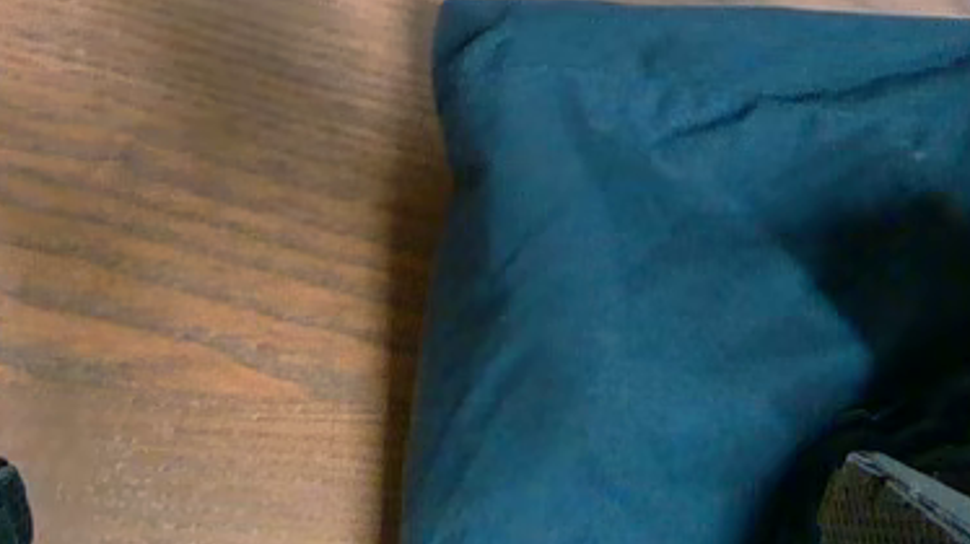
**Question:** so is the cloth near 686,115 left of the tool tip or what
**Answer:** no

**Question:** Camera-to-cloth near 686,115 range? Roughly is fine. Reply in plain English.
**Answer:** Somewhere near 304 millimeters.

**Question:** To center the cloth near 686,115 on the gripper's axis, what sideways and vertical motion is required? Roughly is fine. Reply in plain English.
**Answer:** It's 93 millimeters right and 33 millimeters down.

